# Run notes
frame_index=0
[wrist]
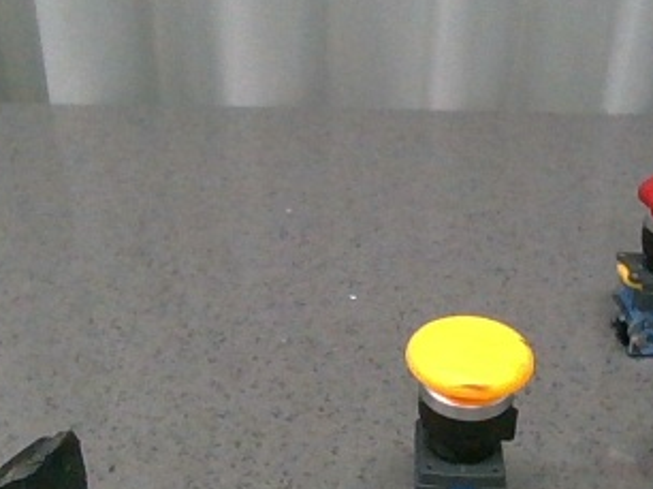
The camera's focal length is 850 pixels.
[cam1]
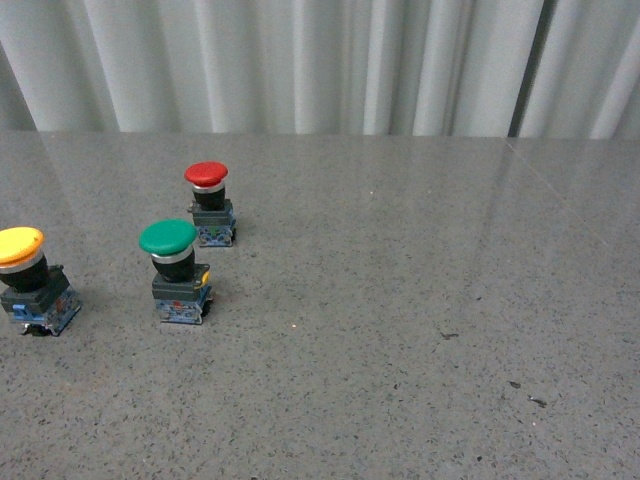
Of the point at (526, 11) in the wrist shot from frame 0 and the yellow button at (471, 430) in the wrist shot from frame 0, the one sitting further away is the point at (526, 11) in the wrist shot from frame 0.
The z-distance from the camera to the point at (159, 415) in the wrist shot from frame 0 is thirty-five centimetres.
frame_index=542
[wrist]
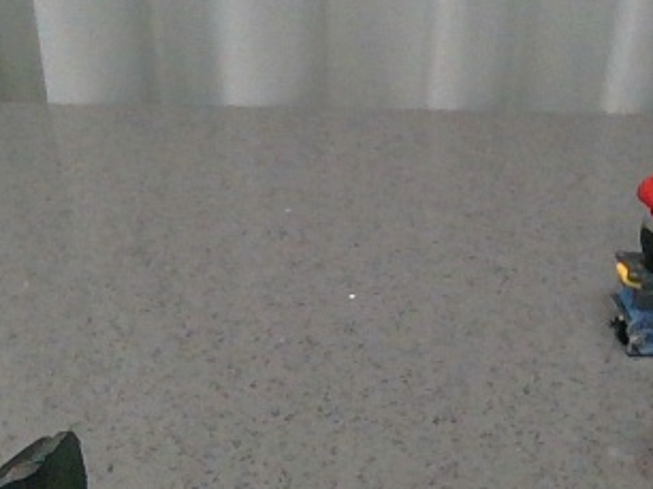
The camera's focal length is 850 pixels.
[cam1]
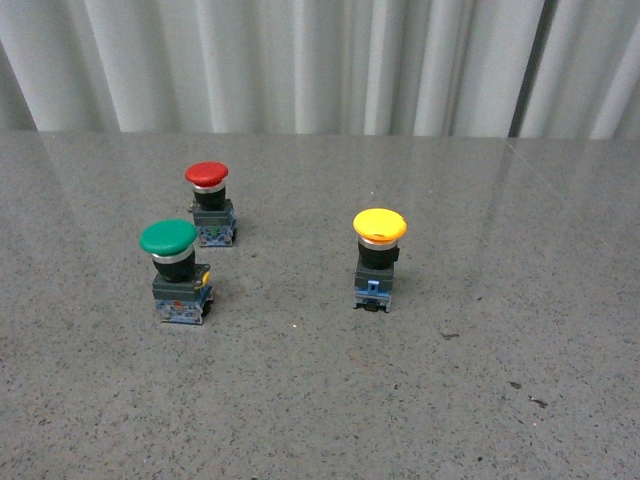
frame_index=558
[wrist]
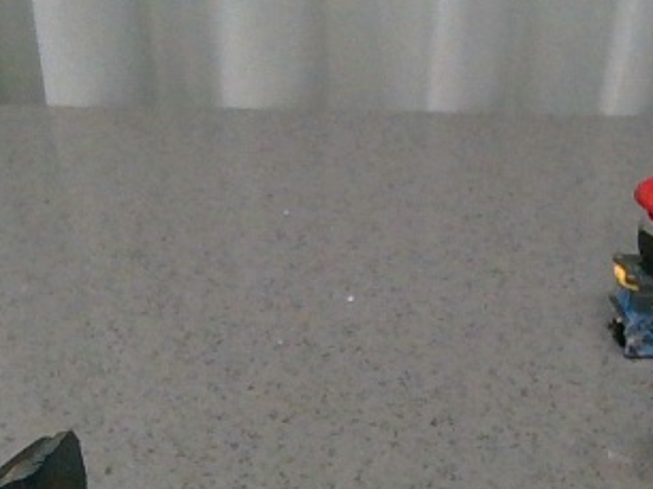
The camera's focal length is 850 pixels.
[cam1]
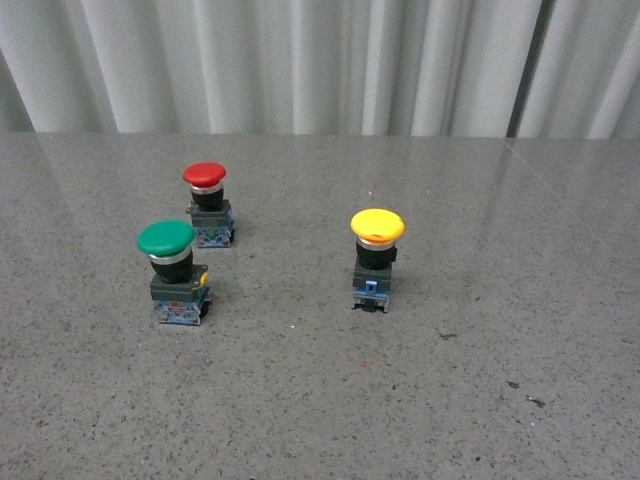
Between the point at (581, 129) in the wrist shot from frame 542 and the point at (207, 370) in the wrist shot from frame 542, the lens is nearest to the point at (207, 370) in the wrist shot from frame 542.
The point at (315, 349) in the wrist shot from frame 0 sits thirty-nine centimetres from the camera.
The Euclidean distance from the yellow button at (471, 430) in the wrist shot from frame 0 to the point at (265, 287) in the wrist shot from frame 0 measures twenty centimetres.
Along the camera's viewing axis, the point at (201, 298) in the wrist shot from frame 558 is forty-three centimetres out.
